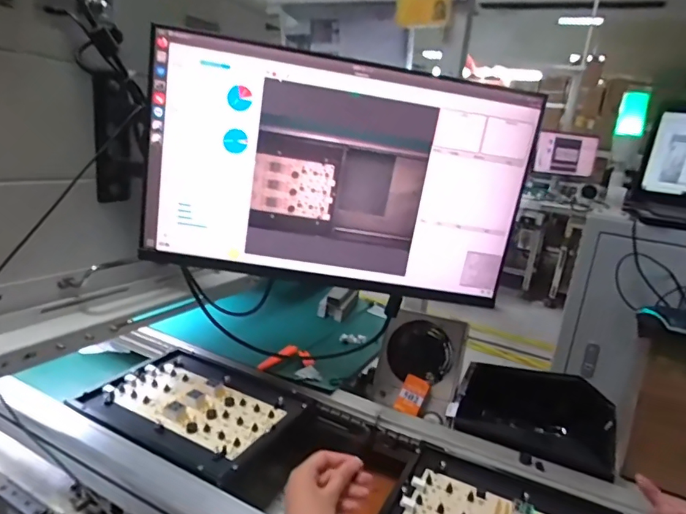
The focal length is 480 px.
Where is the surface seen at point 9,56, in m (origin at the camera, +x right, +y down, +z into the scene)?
(-0.402, -0.242, 0.575)

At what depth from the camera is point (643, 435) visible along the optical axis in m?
0.796

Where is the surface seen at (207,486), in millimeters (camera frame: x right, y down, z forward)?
(-167, 283, 588)

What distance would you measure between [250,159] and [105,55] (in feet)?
0.786

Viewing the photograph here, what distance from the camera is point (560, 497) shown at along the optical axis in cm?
63.0

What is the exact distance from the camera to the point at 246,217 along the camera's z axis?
2.271ft

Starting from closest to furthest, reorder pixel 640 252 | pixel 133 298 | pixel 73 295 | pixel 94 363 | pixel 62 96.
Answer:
pixel 62 96, pixel 73 295, pixel 133 298, pixel 640 252, pixel 94 363

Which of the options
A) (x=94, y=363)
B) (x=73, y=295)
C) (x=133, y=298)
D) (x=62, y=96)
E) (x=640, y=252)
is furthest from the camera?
(x=94, y=363)

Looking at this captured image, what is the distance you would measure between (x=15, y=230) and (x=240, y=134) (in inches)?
12.54

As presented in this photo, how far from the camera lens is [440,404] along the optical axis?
0.802 metres

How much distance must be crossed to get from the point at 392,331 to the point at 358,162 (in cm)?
33.0

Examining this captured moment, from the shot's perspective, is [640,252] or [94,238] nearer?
[94,238]

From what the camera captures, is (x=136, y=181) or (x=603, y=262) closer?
(x=136, y=181)

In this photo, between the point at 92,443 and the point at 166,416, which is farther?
the point at 166,416

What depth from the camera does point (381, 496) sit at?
0.761 metres

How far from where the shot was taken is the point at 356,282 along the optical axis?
72.8 centimetres

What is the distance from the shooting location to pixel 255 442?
27.02 inches

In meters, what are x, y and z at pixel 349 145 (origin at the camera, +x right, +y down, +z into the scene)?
(0.009, -0.158, 0.675)

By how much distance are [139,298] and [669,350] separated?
87.2 centimetres

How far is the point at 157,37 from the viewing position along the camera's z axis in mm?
629

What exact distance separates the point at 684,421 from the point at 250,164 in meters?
0.800

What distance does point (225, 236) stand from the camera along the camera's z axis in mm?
701

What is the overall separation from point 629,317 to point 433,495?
0.629 m
